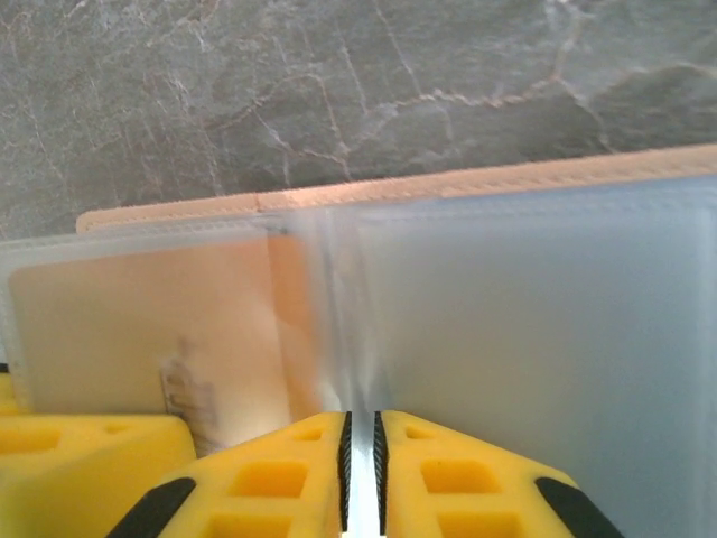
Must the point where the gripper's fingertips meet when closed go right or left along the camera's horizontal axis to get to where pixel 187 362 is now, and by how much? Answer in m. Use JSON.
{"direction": "left", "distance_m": 0.040}

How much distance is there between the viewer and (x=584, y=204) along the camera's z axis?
0.067 metres

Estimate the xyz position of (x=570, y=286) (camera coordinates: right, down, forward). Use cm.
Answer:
(3.3, 0.3, 6.9)

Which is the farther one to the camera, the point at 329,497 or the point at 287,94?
the point at 287,94

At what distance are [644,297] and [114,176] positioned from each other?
126 millimetres

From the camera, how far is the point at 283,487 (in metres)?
0.069

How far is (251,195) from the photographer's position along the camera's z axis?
9.9cm

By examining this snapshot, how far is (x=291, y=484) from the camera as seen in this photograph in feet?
0.234

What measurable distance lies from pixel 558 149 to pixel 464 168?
0.051 feet

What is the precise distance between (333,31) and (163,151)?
0.054m

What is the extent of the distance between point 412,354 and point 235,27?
0.255ft

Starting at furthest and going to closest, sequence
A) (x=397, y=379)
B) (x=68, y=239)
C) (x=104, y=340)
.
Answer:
(x=68, y=239)
(x=104, y=340)
(x=397, y=379)

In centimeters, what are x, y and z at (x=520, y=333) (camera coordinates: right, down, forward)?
(2.7, 1.1, 7.4)

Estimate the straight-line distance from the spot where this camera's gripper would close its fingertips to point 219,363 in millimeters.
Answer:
35

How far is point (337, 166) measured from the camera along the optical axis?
89 millimetres

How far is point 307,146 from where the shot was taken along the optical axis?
0.299 ft

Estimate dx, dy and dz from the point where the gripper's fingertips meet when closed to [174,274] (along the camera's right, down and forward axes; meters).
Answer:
(-0.042, -0.033, 0.004)

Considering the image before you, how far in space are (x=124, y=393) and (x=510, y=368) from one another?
8.7 cm

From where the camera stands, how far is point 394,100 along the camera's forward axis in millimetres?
81

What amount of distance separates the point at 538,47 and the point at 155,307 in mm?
93

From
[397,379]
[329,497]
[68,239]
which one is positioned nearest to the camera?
[329,497]

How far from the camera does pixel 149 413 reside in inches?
4.00

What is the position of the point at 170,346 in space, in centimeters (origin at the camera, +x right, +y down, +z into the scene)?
(-4.4, 1.9, 9.9)

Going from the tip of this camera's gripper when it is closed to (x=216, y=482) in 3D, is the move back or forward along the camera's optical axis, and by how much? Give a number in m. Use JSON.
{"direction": "back", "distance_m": 0.031}

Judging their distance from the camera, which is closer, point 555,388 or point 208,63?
point 555,388

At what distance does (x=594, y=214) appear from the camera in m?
0.066

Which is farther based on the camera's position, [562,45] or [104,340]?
[104,340]
